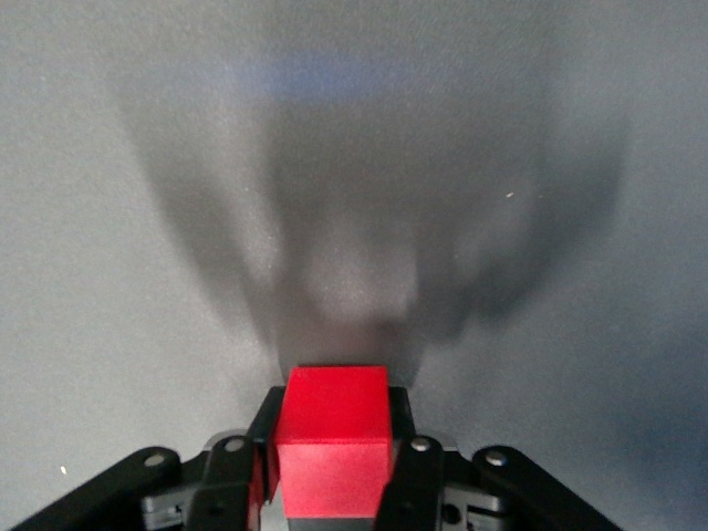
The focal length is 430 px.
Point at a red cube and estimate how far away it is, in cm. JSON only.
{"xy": [332, 440], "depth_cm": 12.1}
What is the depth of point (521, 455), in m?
0.11
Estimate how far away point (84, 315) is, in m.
0.14
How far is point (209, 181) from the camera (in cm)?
12.3
